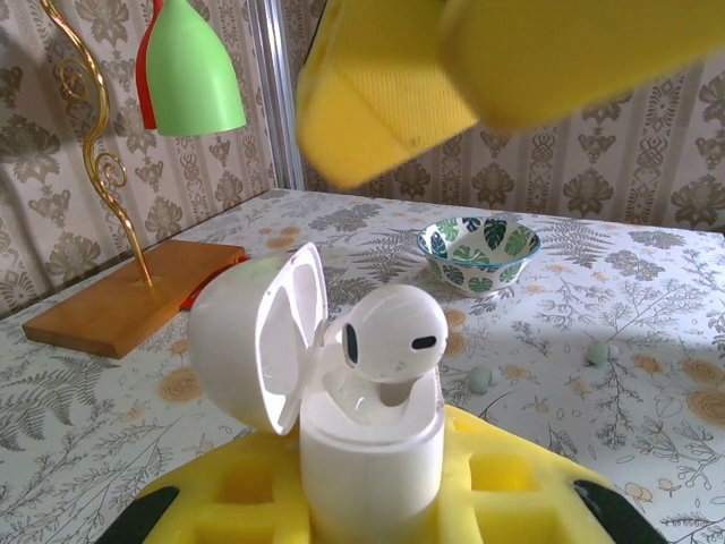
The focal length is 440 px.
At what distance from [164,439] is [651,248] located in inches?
21.74

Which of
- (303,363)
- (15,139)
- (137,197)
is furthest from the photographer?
(137,197)

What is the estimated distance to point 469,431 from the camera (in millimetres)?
75

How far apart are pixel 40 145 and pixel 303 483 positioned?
594 mm

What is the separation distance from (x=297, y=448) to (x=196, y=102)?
39.3 centimetres

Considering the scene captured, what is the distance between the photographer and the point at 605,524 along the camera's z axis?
0.054 meters

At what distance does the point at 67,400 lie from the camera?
0.353m

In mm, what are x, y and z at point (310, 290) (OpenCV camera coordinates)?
(-10, 3, 83)

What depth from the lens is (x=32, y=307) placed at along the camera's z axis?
49.3cm

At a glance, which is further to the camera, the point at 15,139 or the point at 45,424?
the point at 15,139

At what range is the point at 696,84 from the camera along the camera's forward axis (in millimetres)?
544

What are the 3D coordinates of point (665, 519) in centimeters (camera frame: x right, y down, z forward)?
(16.4, 13.5, 23.9)

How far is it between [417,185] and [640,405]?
53.7cm

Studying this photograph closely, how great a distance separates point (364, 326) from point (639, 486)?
272mm

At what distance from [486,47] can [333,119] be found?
4.6 cm

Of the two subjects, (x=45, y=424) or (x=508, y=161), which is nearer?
(x=45, y=424)

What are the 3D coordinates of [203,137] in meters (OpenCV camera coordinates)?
(-0.261, -0.216, 0.703)

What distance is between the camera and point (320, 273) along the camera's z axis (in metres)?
0.090

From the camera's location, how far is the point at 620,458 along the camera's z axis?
0.903 feet

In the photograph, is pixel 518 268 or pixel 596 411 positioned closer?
pixel 596 411

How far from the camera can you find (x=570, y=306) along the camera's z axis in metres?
0.429

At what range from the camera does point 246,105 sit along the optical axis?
773mm

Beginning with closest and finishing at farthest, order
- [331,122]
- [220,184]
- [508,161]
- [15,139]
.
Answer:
[331,122] < [15,139] < [508,161] < [220,184]
